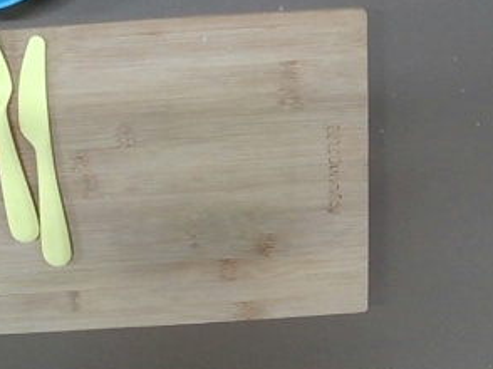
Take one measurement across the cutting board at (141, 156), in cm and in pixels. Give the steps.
Physical size ≈ 23.5 cm
Edges: (134, 22), (152, 325)
Size in pixels = √((152 − 134)² + (325 − 22)²) = 304 px
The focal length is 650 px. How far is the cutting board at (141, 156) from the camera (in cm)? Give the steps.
Distance from the camera = focal length × physical size ÷ size in pixels = 650 × 23.5 ÷ 304 = 50.2 cm
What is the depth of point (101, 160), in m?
0.48
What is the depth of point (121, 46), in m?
0.46
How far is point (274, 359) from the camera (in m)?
0.54
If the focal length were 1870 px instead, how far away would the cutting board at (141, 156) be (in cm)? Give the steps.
Distance from the camera = focal length × physical size ÷ size in pixels = 1870 × 23.5 ÷ 304 = 144.6 cm
